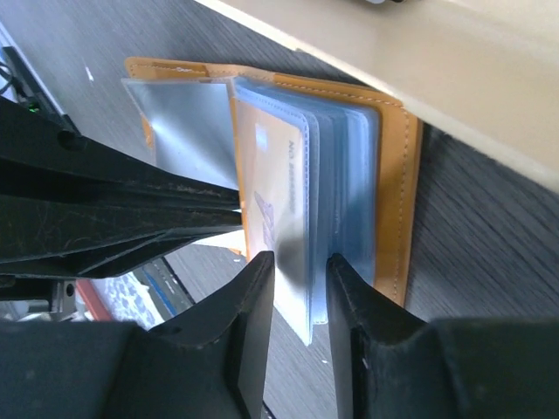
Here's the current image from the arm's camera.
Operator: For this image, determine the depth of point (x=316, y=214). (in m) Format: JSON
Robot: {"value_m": 0.121}
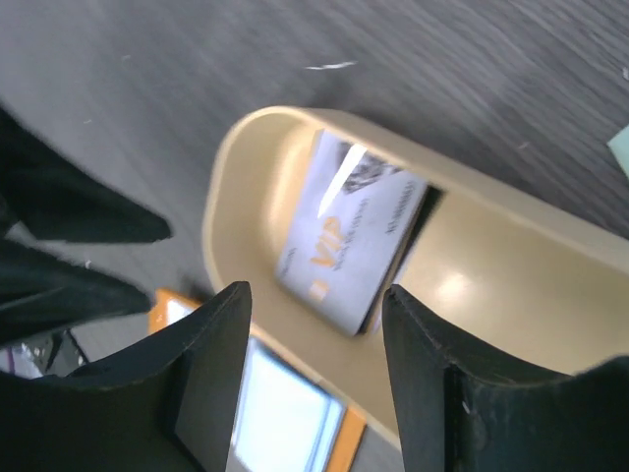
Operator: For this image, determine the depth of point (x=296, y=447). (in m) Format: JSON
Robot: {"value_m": 0.247}
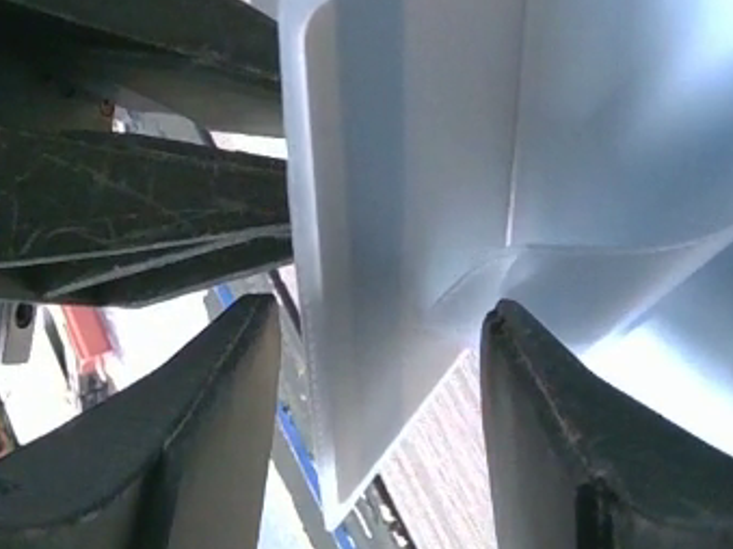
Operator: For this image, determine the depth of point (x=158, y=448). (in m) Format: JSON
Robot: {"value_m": 0.086}
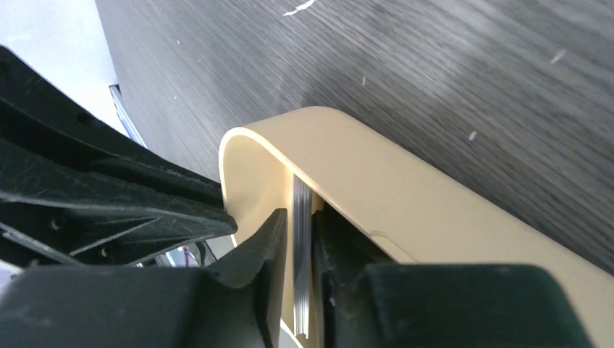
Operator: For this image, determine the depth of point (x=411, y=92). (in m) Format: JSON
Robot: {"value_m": 0.100}
